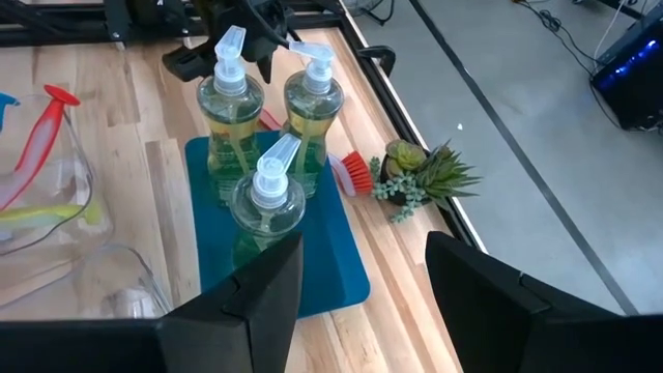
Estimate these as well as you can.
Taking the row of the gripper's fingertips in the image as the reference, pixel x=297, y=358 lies below it.
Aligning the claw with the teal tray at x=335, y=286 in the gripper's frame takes 0.6 inches to the left and 9.0 inches down.
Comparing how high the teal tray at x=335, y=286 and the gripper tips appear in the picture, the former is lower.
